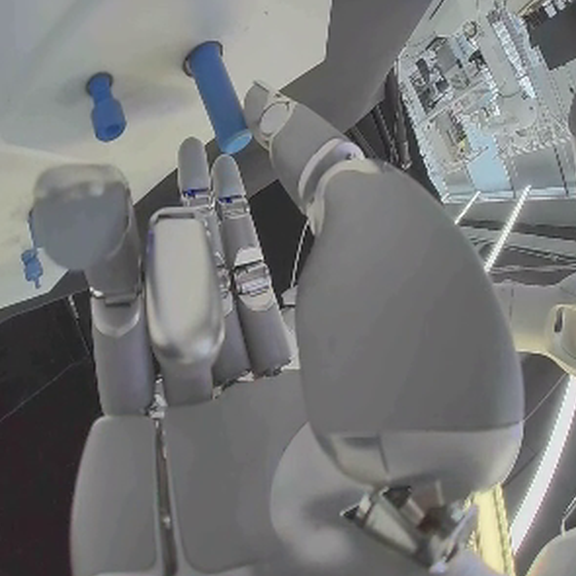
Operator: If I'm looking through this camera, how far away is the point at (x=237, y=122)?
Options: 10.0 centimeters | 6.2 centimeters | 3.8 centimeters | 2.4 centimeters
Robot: 10.0 centimeters
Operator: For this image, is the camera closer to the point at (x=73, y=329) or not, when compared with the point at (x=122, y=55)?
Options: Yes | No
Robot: No
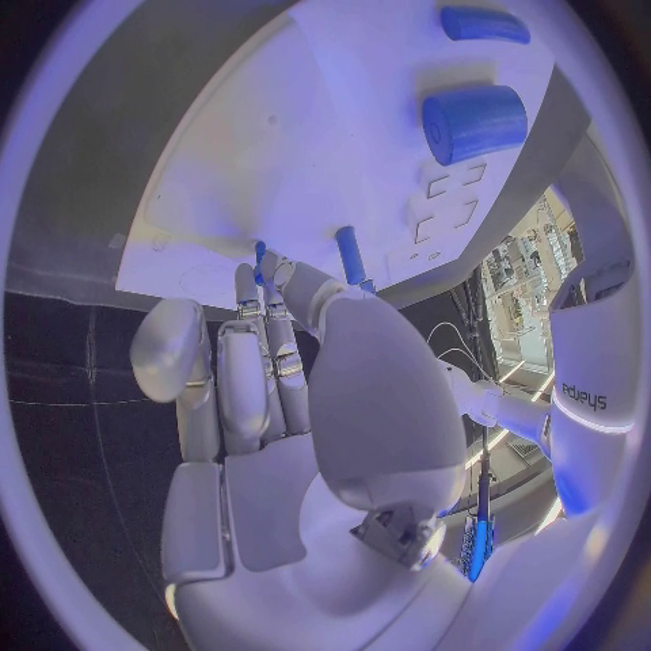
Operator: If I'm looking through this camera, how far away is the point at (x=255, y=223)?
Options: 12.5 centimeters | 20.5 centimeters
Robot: 12.5 centimeters
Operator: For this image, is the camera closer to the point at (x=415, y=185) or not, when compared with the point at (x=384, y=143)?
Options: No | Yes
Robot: No
